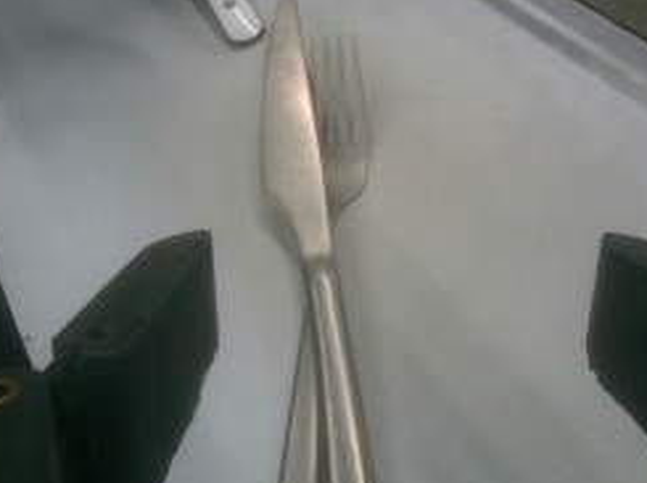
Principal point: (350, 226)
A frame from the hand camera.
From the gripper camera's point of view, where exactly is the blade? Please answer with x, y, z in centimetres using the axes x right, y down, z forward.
(-2.0, -2.6, 19.5)
